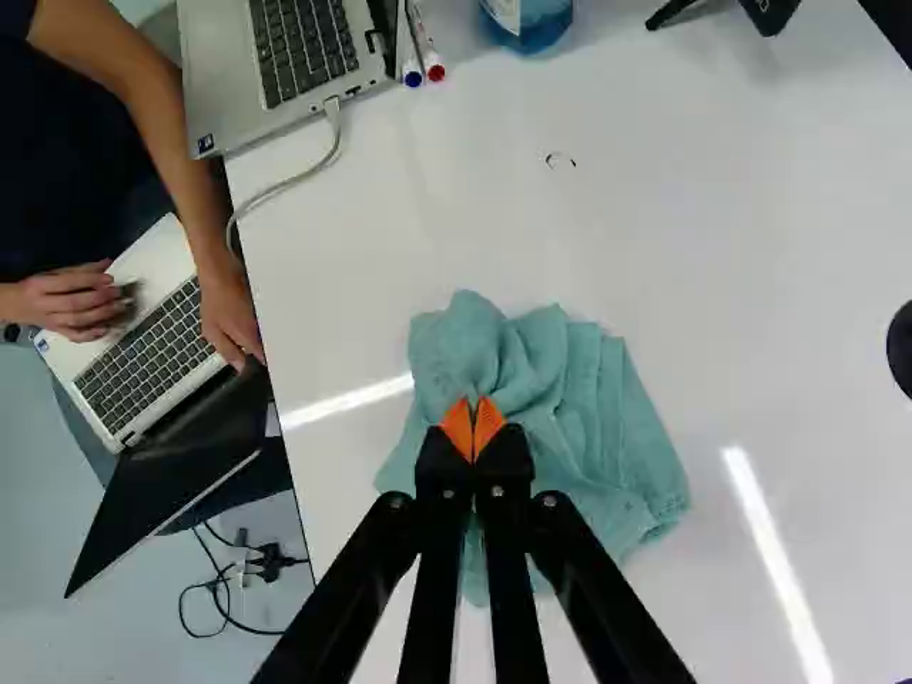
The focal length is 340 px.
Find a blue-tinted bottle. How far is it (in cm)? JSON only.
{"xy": [523, 24], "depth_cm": 27.6}
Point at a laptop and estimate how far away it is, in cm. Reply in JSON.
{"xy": [264, 60], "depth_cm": 34.3}
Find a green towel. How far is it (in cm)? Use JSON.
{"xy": [562, 378], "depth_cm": 23.3}
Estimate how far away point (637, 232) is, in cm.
26.8
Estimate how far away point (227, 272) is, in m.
0.419
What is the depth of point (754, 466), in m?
0.230
